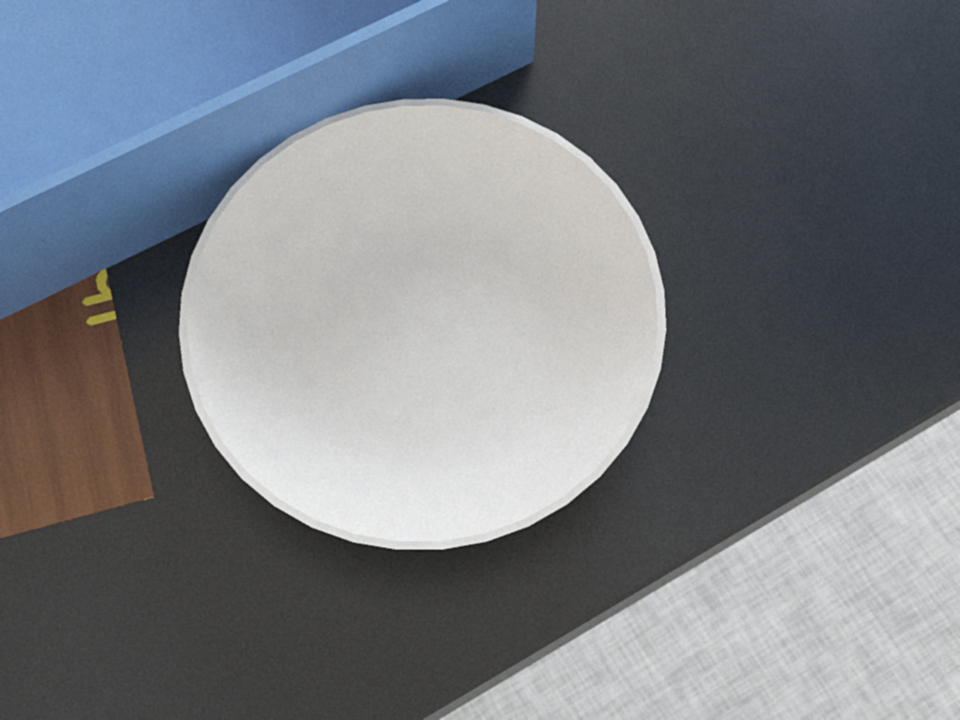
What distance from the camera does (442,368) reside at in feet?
1.975

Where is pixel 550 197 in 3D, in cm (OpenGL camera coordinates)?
(2.9, 6.6, -61.1)

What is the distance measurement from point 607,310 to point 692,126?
101 mm

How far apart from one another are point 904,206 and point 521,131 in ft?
0.541

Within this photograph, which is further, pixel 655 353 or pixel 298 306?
pixel 298 306

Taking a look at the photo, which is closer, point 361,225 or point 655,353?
point 655,353

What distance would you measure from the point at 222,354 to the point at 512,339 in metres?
0.115

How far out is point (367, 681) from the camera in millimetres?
563

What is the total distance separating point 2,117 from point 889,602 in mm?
1085

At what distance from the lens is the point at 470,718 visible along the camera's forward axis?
144.1cm

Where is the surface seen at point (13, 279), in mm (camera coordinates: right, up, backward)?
(-184, 32, -593)

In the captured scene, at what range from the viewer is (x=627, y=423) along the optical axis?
0.561 metres

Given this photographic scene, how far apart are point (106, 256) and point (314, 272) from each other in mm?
85

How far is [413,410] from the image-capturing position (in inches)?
23.46

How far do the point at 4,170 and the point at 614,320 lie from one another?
10.42 inches

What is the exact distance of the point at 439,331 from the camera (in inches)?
23.92

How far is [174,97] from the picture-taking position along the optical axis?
647 millimetres

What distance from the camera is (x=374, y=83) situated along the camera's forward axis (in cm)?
60.4

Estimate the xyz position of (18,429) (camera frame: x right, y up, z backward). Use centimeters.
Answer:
(-18.3, -2.8, -59.8)

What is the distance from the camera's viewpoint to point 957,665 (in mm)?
1455
